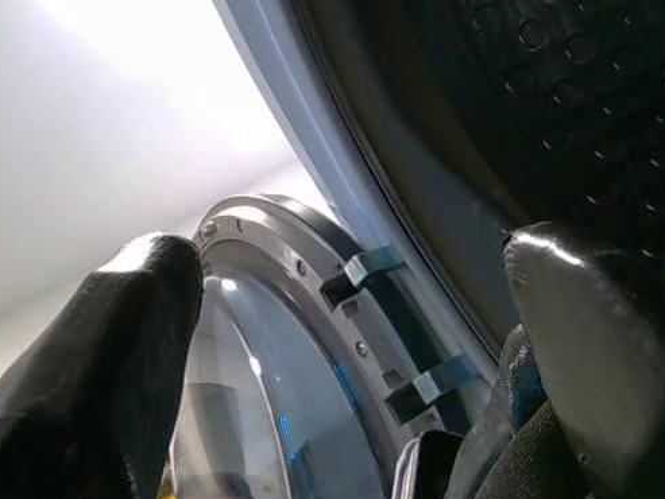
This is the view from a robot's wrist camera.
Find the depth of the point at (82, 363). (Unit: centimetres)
6.1
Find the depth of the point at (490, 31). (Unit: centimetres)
45.0
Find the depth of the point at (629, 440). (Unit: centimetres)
6.7
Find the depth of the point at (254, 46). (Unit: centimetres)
29.8
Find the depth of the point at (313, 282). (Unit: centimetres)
35.4
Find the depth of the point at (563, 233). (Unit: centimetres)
8.3
